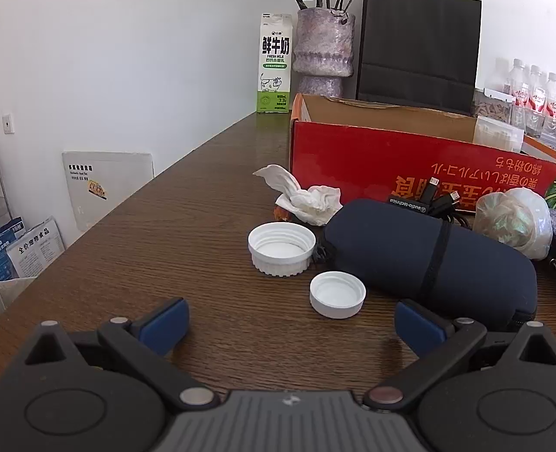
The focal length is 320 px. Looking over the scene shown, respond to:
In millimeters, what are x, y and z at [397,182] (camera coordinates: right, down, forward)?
(100, -36, 256)

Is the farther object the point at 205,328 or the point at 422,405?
the point at 205,328

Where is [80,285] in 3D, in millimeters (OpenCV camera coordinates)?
(-125, 38, 174)

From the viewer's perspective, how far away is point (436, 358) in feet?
0.233

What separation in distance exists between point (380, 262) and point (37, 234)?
4.581 ft

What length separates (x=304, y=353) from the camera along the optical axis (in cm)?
14.3

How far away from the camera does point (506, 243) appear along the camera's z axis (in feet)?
0.608

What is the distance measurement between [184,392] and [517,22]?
959mm

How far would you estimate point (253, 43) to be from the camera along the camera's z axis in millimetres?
721

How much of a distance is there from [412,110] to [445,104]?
0.794 feet

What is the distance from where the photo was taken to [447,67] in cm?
55.4

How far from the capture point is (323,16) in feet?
1.814

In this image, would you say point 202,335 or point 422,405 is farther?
point 202,335

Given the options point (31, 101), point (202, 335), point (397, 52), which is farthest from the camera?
point (31, 101)

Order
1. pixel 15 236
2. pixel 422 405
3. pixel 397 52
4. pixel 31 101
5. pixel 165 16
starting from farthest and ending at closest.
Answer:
pixel 15 236
pixel 31 101
pixel 165 16
pixel 397 52
pixel 422 405

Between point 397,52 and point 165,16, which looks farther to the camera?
point 165,16

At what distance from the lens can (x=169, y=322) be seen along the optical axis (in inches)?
4.69

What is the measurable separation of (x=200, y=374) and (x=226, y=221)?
0.138 metres

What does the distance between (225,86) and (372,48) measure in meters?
0.395

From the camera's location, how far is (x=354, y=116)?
1.460 ft

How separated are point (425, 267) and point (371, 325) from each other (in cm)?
4.3

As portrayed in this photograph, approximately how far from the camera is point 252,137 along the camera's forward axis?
1.597ft

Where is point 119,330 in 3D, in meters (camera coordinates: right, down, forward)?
(-0.049, 0.032, 0.087)
